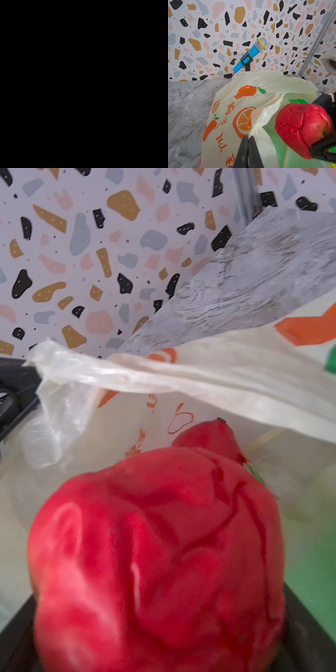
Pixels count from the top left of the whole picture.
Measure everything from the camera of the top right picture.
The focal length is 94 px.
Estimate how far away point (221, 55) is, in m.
0.536
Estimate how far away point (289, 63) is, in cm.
77.5
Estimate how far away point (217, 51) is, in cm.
51.7
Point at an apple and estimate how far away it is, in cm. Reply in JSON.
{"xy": [303, 127], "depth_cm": 11.5}
